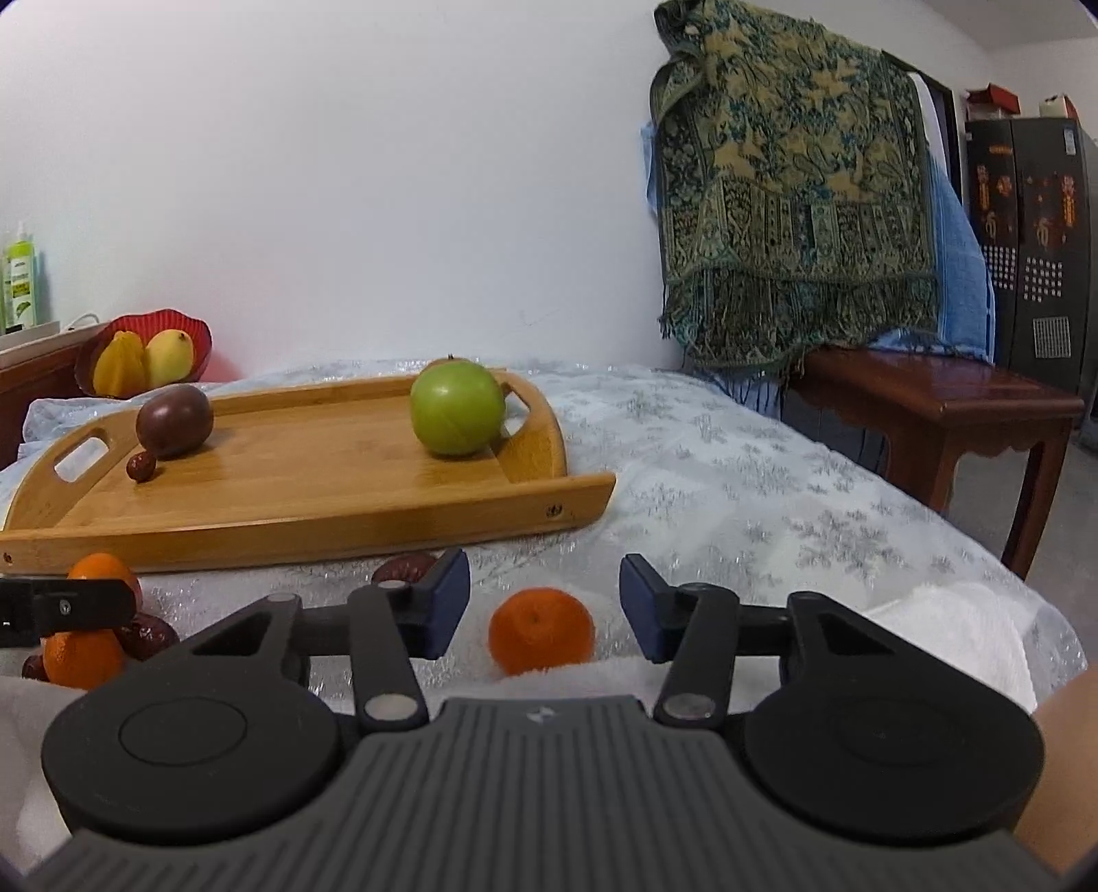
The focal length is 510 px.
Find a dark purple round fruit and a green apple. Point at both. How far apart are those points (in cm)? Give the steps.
Dark purple round fruit: at (177, 419), depth ≈ 30.0 cm
Green apple: at (459, 407), depth ≈ 29.0 cm
Gap across the image ≈ 21.6 cm
Depth gap = 30.0 - 29.0 = 1.0 cm
Total distance = √(gap across the image² + depth gap²) = √(21.6² + 1.0²) = 21.6 cm
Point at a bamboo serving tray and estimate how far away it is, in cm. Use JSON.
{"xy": [322, 472], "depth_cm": 29.5}
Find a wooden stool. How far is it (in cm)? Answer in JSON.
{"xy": [935, 410], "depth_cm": 41.4}
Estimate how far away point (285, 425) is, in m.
0.38
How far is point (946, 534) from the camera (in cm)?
24.5
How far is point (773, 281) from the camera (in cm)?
70.0
